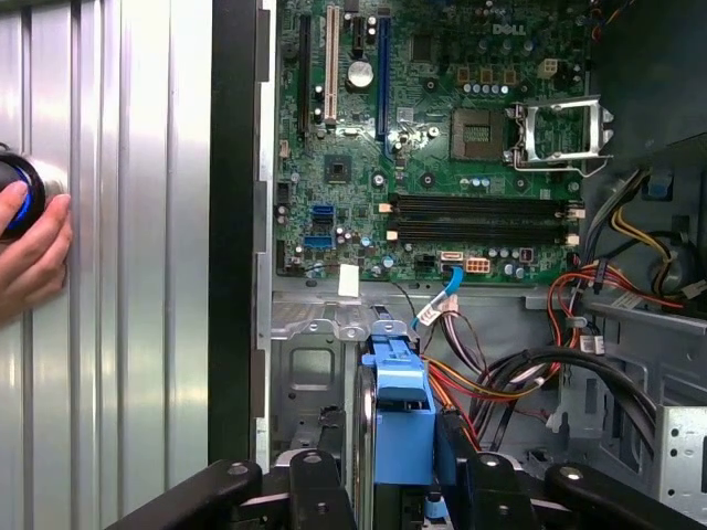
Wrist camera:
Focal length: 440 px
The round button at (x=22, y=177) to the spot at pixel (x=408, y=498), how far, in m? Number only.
0.364
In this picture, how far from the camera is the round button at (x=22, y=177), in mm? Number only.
335
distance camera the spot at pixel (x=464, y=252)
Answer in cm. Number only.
35.4
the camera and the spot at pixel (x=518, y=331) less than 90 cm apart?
Yes.
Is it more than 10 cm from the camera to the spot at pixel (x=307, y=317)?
Yes.
